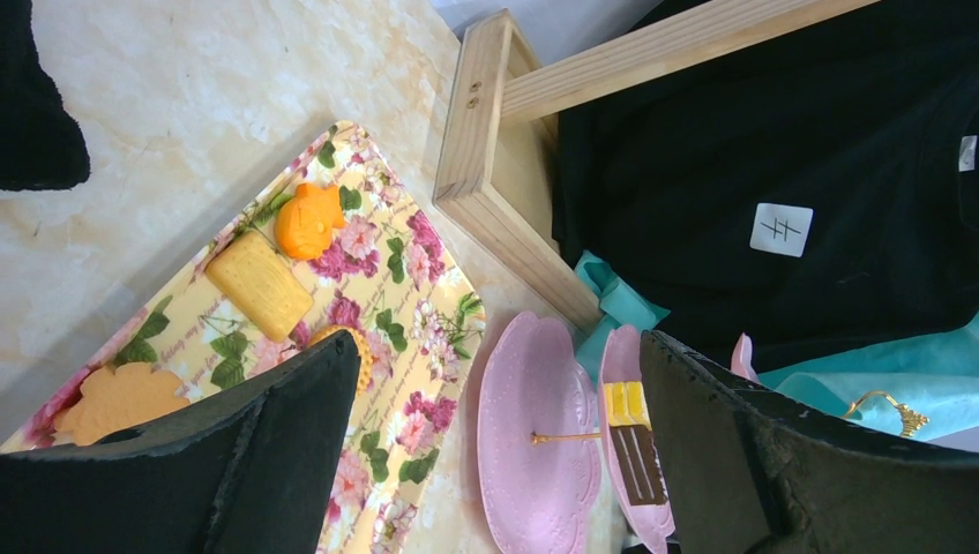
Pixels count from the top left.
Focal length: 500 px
To approach the yellow cake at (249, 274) from its side facing away from the gripper, should you come in from the left or right, in the camera's view?
Answer:
left
Is the yellow cake's pixel x-coordinate less than half the image width?
Answer:
yes
